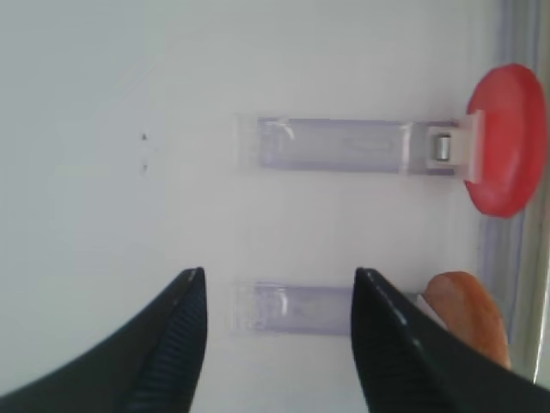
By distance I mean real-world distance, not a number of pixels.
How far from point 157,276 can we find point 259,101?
141 mm

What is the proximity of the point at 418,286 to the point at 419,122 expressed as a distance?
4.35 inches

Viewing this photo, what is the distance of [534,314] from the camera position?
0.281 m

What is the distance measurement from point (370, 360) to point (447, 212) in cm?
20.5

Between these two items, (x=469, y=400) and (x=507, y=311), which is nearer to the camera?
(x=469, y=400)

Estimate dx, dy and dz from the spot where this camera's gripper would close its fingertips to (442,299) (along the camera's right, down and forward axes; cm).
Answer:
(9.5, 3.7, 12.3)

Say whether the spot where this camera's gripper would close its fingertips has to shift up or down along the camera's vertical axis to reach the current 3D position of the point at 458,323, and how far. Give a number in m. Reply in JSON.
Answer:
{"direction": "down", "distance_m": 0.043}

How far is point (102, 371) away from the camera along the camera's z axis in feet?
0.224

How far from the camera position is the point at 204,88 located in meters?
0.282

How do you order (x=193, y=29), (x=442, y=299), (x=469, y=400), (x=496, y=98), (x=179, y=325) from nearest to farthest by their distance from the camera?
(x=469, y=400), (x=179, y=325), (x=496, y=98), (x=442, y=299), (x=193, y=29)

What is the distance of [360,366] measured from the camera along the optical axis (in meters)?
0.109

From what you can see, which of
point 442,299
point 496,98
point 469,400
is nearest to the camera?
point 469,400

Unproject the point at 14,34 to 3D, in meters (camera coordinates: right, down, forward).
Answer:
(-0.175, -0.102, 0.284)

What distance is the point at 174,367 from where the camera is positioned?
90mm

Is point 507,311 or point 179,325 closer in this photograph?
point 179,325

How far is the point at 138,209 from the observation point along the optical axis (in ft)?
0.960

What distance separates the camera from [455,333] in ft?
0.735

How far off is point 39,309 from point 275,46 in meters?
0.247

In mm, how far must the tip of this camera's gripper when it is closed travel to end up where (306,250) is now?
171

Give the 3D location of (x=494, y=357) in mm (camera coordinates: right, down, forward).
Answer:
(100, 78, 195)

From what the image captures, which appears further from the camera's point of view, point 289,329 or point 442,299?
point 289,329

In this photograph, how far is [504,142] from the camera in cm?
21.3

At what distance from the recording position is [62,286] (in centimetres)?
30.1

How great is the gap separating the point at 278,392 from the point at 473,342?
0.152 meters

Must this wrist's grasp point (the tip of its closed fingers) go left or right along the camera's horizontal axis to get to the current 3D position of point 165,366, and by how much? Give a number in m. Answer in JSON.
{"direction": "left", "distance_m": 0.022}

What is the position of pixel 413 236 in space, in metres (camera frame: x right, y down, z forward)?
(0.093, 0.033, 0.285)

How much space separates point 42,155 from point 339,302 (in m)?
0.228
